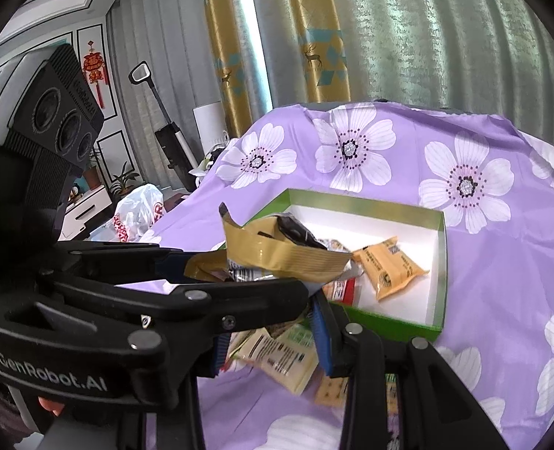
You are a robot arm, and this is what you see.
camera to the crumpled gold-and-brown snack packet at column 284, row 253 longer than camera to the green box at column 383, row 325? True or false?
false

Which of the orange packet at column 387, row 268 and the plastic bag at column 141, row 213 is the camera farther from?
the plastic bag

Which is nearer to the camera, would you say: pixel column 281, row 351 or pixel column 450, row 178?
pixel column 281, row 351

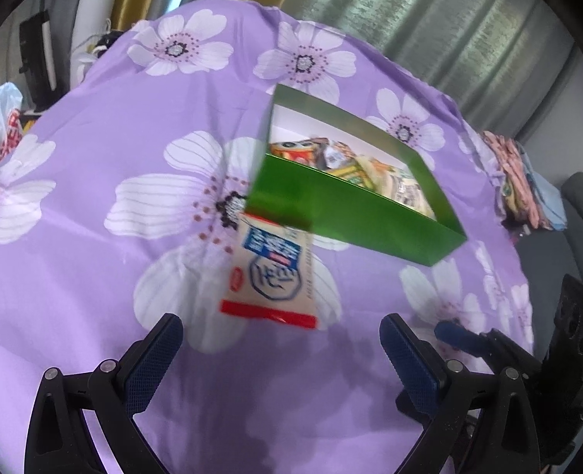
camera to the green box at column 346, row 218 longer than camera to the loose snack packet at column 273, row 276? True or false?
true

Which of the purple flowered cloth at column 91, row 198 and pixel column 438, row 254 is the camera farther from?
pixel column 438, row 254

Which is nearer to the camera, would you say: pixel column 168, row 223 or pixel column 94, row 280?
pixel column 94, row 280

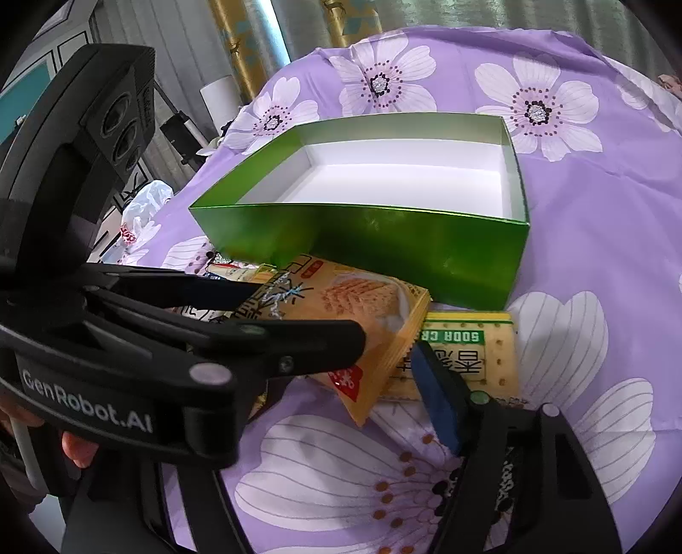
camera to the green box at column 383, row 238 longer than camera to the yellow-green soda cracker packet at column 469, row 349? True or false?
true

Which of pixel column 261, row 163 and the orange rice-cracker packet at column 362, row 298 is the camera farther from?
pixel column 261, row 163

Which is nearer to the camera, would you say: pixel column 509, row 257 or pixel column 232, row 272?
pixel column 509, row 257

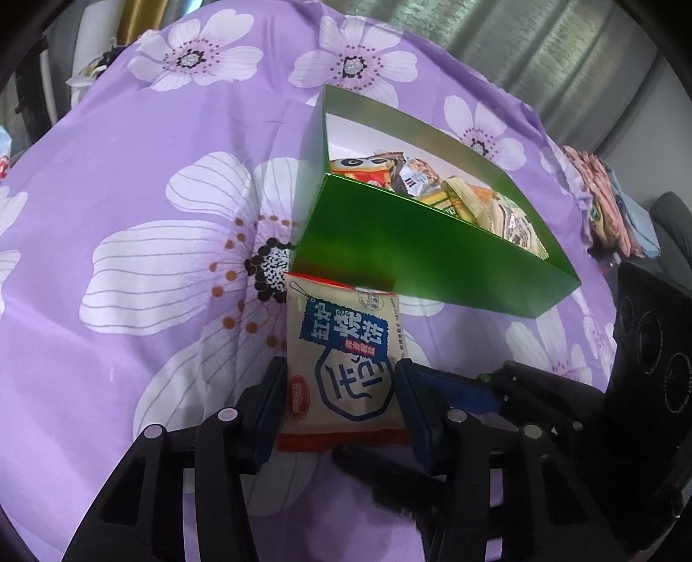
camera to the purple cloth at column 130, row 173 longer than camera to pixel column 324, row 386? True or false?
true

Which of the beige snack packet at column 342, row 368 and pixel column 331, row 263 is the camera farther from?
pixel column 331, row 263

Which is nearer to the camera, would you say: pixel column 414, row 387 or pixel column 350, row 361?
pixel column 414, row 387

